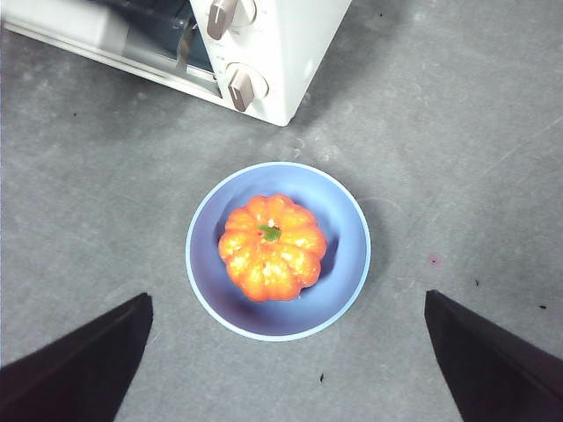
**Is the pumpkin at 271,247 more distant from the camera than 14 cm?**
Yes.

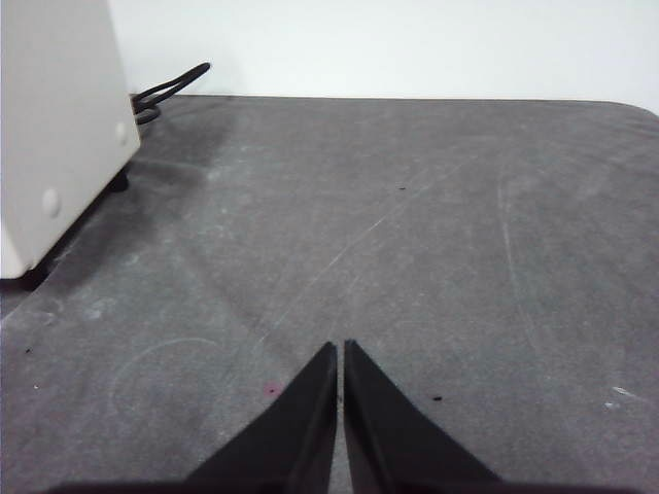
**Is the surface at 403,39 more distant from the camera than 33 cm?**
Yes.

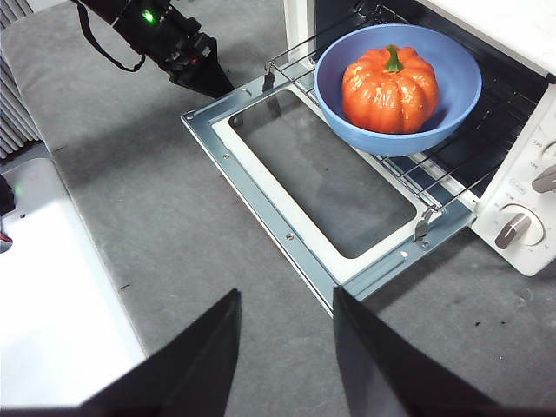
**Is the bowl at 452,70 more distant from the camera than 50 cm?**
No.

